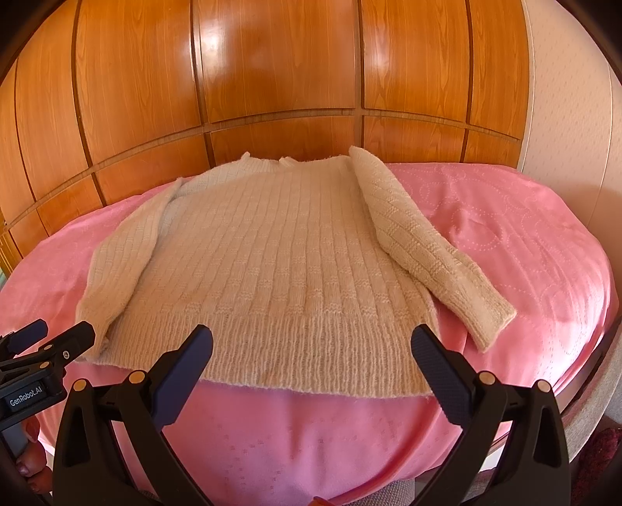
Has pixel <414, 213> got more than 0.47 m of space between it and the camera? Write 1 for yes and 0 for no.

0

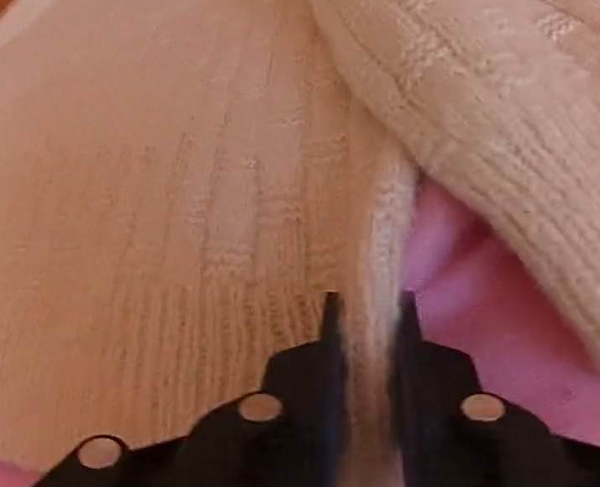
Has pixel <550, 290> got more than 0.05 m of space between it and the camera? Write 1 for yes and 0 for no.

1

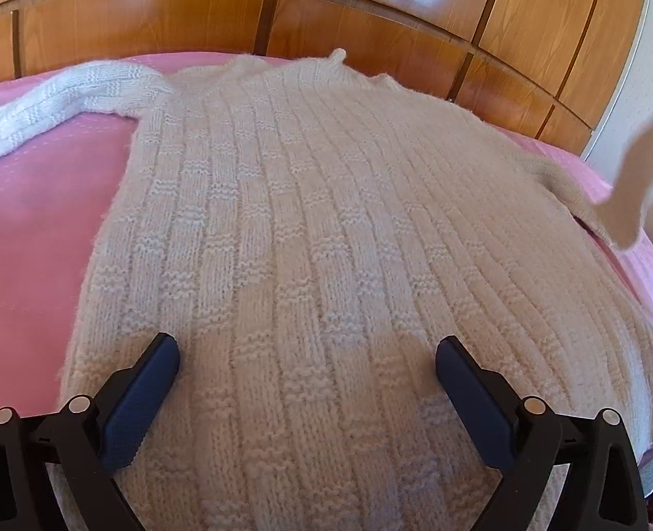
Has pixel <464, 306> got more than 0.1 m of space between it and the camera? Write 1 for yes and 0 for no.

1

